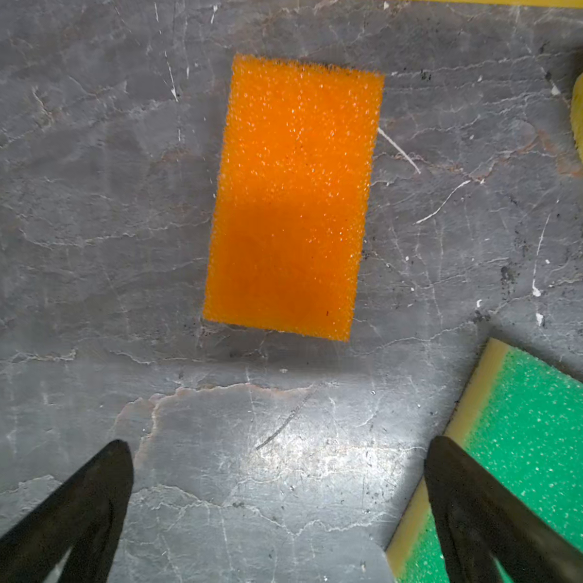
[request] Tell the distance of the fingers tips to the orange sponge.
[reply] ~0.100 meters
